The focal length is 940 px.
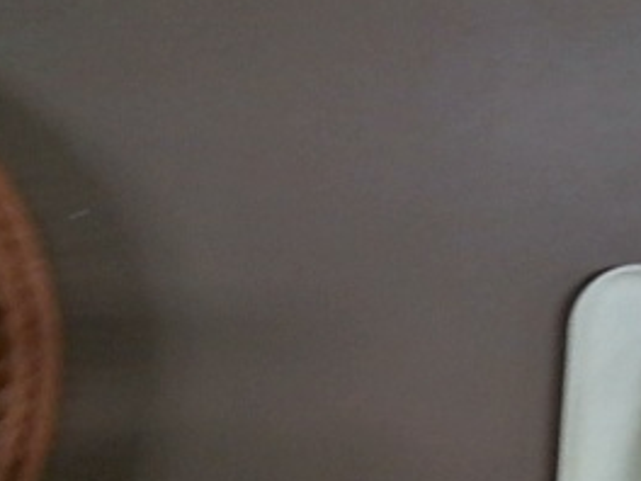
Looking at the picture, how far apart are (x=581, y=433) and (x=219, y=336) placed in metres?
0.193

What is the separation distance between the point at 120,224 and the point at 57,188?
35 millimetres

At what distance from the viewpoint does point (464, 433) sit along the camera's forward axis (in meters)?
0.483

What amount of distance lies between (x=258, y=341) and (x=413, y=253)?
3.56 inches

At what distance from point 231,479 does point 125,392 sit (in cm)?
7.0

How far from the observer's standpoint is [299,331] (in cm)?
48.3

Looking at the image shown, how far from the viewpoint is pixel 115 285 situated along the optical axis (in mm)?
484

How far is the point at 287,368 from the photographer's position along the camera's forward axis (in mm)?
484

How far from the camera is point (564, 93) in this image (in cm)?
47.0

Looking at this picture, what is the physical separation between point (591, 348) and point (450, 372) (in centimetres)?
7.4

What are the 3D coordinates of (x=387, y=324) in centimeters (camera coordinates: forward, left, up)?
(48.1, -3.5, -4.3)

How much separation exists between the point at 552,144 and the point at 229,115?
0.533 feet

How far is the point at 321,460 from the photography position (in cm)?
48.7

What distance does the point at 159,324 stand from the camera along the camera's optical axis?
1.591ft

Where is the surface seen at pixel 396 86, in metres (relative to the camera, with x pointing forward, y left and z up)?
(0.473, -0.039, 0.077)

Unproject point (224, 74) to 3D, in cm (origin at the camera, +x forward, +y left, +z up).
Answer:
(47.6, 4.6, 8.1)

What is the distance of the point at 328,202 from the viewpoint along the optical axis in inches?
18.81

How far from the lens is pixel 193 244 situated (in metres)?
0.482
